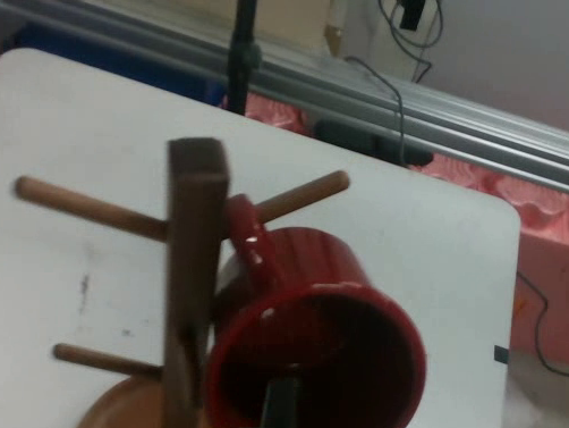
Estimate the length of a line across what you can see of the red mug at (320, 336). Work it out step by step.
Actual size ≈ 9.6 cm
Edges: (214, 323), (423, 349)
Size in pixels = √((423 - 214)² + (349 - 323)²) = 211 px
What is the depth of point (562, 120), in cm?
116.5
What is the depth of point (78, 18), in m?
0.937
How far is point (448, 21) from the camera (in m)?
1.064
